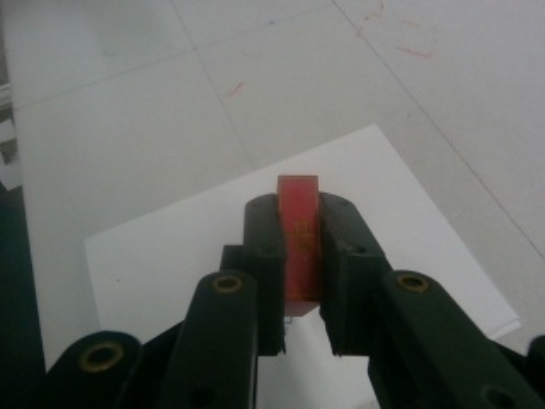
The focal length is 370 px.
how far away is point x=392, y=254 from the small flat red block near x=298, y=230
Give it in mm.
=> 75
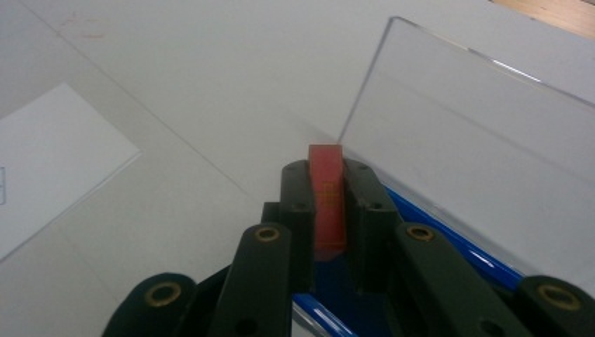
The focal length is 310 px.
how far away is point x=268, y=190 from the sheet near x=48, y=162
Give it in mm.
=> 154
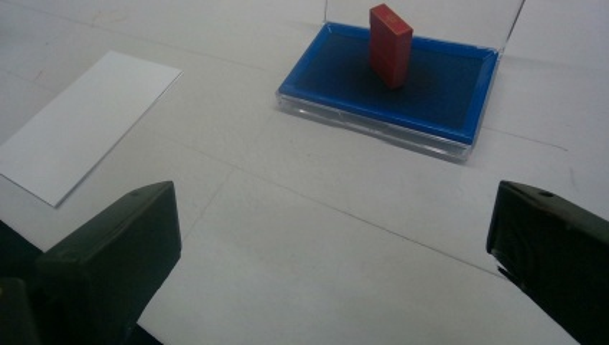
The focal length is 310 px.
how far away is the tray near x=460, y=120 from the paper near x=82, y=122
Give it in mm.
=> 298
